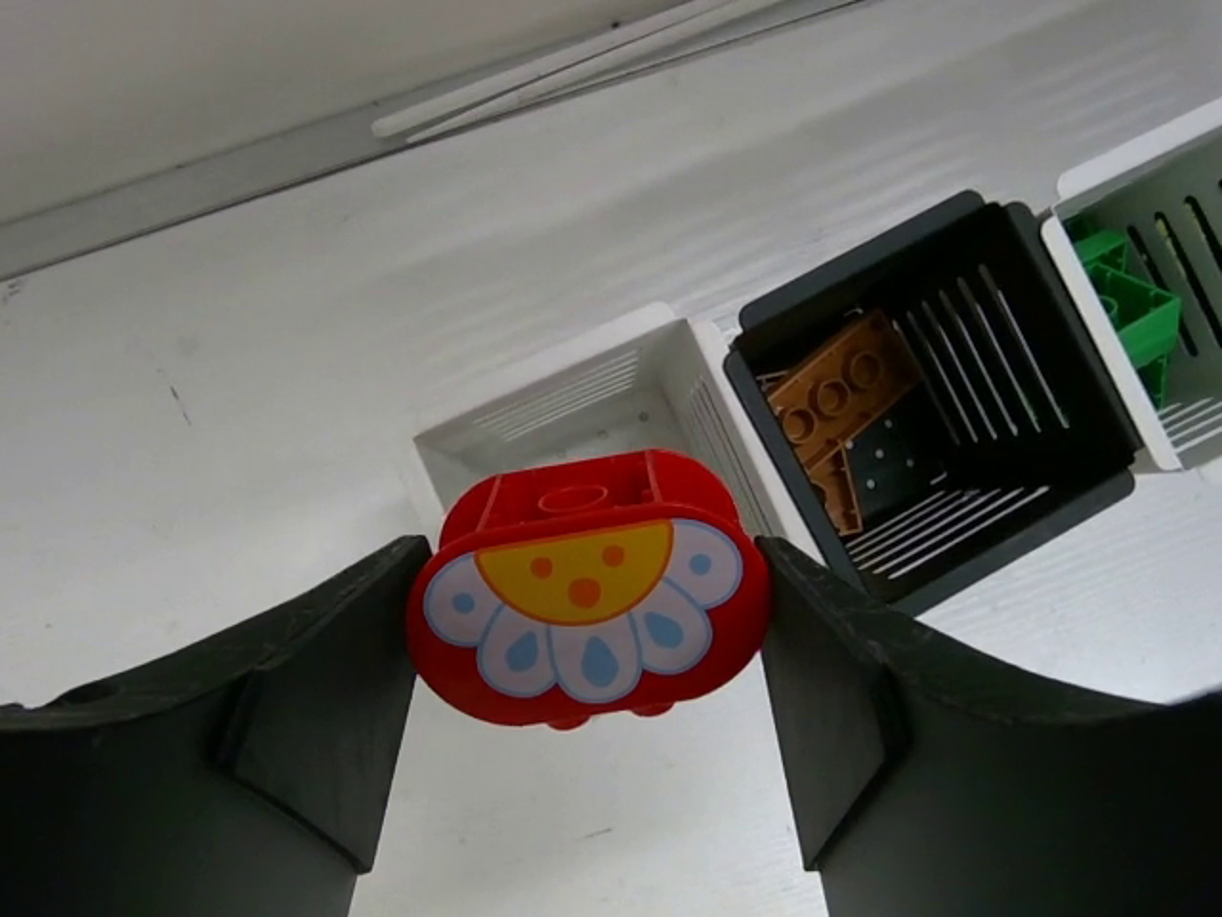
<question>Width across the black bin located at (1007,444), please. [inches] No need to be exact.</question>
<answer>Maybe 3 in.</answer>
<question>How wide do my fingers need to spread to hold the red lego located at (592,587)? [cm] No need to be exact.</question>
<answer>Maybe 6 cm.</answer>
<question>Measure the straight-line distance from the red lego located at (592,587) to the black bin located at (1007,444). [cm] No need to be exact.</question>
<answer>17 cm or so.</answer>
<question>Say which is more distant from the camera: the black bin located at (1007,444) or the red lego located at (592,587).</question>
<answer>The black bin is further away.</answer>
